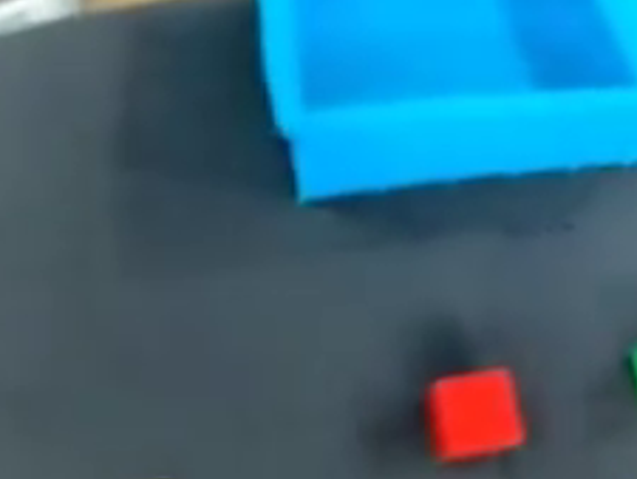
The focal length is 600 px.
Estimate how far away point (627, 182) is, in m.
0.31
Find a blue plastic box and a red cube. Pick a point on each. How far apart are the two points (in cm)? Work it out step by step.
Blue plastic box: pixel (460, 29), depth ≈ 32.9 cm
Red cube: pixel (471, 406), depth ≈ 22.8 cm
Difference in the image plane ≈ 19.6 cm
Depth difference = 32.9 − 22.8 = 10.1 cm
Distance = √(difference in the image plane² + depth difference²) = √(19.6² + 10.1²) = 22.0 cm
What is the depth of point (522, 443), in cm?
25.3
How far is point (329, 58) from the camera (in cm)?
31.3
